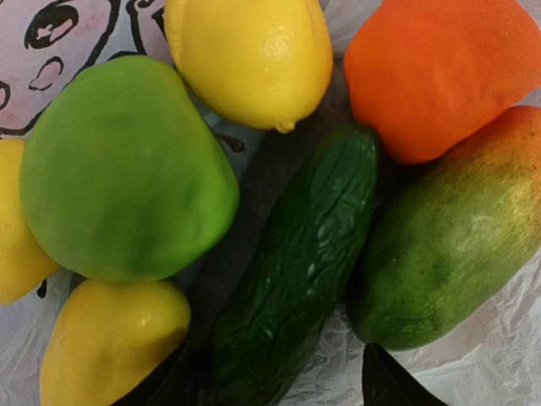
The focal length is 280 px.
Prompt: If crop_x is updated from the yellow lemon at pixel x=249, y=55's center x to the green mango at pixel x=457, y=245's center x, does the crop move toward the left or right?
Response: right

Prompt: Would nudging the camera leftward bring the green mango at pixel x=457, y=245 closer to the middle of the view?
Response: no

